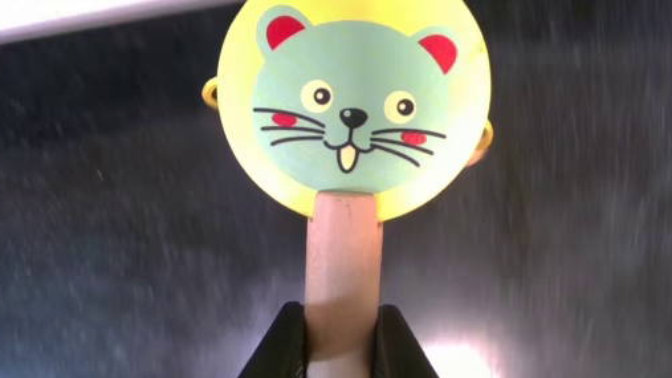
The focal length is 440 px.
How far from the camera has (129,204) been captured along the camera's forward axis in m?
0.232

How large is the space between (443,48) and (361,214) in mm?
35

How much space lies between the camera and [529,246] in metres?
0.224

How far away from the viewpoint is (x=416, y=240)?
22.6cm

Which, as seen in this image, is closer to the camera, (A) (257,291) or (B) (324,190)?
(B) (324,190)

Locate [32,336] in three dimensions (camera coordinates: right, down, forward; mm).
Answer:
(-159, 77, 228)

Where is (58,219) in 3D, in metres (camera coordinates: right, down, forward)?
(-0.148, 0.016, 0.233)

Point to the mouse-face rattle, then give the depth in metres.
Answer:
(353, 89), 0.080 metres

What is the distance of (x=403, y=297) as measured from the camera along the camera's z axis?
0.224 m

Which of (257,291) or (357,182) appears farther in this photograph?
(257,291)

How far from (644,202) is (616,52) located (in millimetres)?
82

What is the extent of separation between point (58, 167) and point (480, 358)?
24.4 cm

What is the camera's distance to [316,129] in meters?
0.082

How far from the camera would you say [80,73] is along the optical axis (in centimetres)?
23.8

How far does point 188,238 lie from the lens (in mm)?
230

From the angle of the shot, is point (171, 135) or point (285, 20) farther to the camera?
point (171, 135)

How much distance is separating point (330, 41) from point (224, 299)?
0.179 m

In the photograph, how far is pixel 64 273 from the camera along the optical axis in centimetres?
23.0
